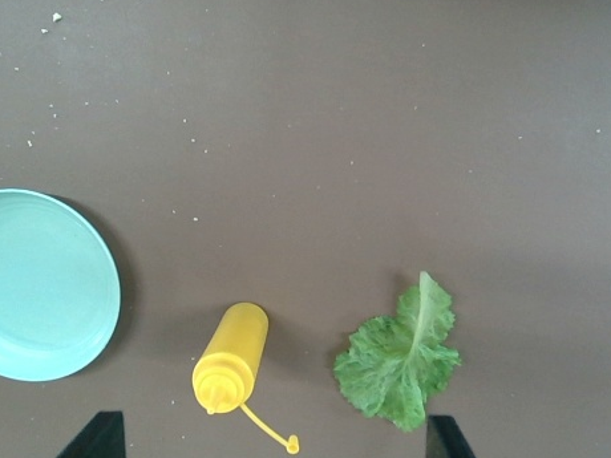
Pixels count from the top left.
Looking at this photo, what's the depth of the point at (465, 252)? Measure in cm. Number only.
49.8
Work out how far the point at (175, 198) is from the camera's viewpoint. Measure in cm. Number only.
50.7
Camera distance of the point at (203, 222)? Measure in cm. Number only.
50.9
